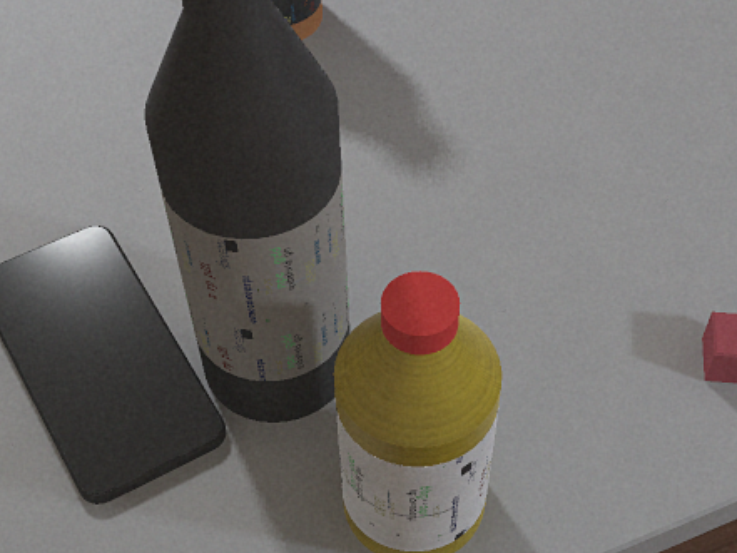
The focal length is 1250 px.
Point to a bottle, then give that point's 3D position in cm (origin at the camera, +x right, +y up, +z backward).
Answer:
[246, 151], at (-4.5, 4.7, -47.7)

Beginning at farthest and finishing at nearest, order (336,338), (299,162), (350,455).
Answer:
(336,338), (350,455), (299,162)

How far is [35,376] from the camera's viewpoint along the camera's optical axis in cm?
64.2

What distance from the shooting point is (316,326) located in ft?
1.898

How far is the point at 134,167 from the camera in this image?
733 mm

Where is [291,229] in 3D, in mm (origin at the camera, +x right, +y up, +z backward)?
(-31, 19, -514)

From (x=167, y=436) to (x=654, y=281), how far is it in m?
0.273

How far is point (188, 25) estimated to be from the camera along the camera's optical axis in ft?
1.507

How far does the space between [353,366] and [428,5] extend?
1.243 feet

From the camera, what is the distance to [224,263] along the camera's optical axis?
1.729 ft

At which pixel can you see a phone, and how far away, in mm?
(99, 363), 646 mm

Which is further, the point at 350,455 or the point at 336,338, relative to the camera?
the point at 336,338

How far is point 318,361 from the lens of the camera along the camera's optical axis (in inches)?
23.69

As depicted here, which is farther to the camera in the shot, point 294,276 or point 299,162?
point 294,276

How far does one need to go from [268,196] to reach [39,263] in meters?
0.236

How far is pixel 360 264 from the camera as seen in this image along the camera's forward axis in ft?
2.265

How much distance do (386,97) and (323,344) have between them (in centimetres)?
22.3

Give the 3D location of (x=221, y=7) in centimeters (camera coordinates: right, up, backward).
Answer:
(-5.1, 9.3, -44.3)

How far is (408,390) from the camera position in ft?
1.589

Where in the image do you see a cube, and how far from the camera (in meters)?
(734, 348), 0.622 meters
